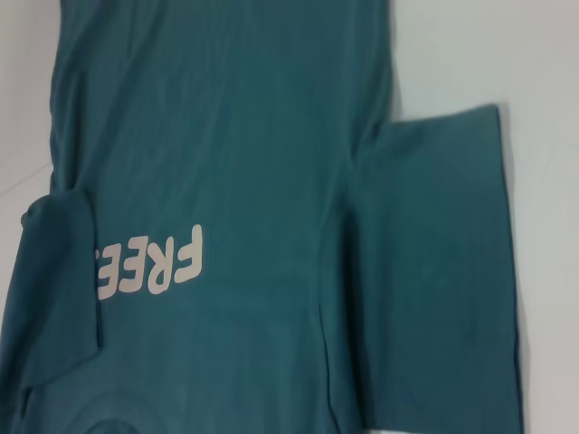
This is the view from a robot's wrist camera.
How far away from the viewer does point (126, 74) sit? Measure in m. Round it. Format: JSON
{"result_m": 0.61}
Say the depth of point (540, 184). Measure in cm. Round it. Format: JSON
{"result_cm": 29}
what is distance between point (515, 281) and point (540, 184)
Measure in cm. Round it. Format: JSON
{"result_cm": 5}
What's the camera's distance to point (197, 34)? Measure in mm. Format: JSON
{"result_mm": 545}
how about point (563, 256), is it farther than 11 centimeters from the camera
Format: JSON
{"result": true}
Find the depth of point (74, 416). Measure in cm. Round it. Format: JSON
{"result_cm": 50}
